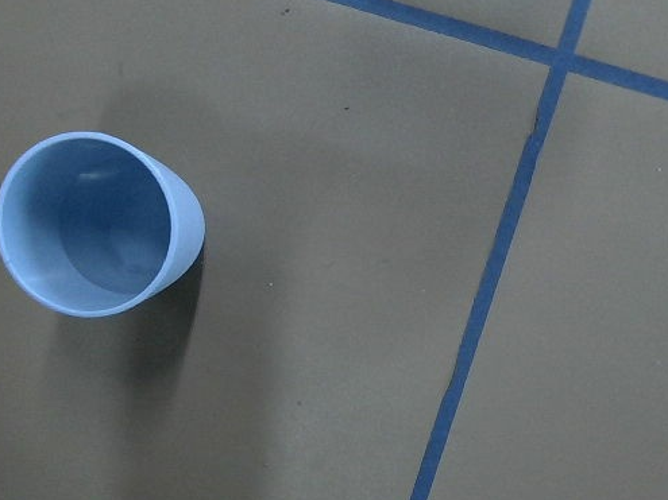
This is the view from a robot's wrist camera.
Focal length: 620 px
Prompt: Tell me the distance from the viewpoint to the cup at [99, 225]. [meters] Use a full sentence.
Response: From the viewpoint of this photo, the cup at [99, 225] is 0.349 m away.

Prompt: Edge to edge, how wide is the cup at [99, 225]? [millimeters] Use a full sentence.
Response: Side to side, the width of the cup at [99, 225] is about 81 mm.

